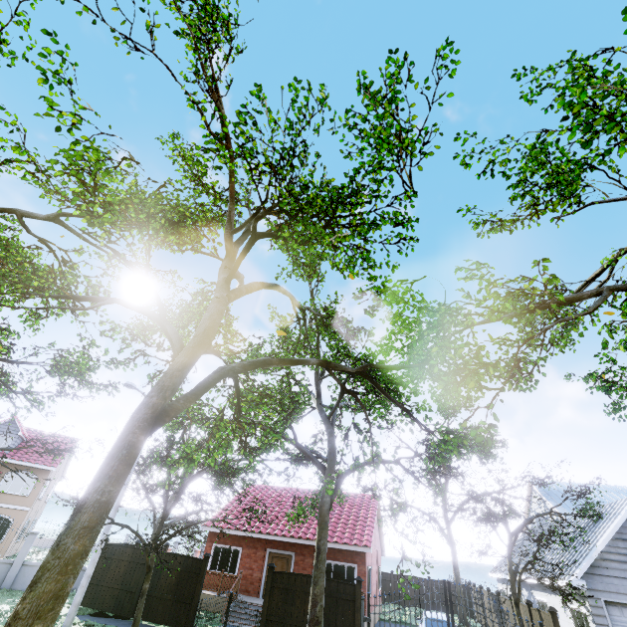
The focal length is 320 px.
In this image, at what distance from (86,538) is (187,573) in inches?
530

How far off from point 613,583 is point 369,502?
13127 millimetres

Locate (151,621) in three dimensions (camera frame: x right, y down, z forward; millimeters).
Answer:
(-6975, 13275, 13767)

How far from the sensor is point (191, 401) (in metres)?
6.23

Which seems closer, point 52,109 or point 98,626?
point 52,109

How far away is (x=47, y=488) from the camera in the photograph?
28.7m

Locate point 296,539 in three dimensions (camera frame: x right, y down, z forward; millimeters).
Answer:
(-1015, 13117, 18495)

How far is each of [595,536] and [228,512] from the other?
19.9m

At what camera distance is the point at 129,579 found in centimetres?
1494

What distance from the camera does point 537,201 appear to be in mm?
9367

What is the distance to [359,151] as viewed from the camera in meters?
6.26

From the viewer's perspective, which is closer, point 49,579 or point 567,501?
point 49,579

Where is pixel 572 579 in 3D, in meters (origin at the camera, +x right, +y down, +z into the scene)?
(10.20, 10.48, 12.58)

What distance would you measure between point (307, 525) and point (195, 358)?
17.9m

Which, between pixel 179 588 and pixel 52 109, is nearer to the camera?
pixel 52 109

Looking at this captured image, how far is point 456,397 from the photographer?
33.0 ft

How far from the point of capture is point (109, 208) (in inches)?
263

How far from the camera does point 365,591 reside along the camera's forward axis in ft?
55.4

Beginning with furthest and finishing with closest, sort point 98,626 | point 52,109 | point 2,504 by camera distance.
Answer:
point 2,504
point 98,626
point 52,109

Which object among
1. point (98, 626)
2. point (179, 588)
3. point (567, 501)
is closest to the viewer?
point (98, 626)

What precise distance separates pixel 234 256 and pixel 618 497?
3029cm

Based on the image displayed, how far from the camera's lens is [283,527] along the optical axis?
64.2 ft

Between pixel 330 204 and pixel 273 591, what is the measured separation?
611 inches
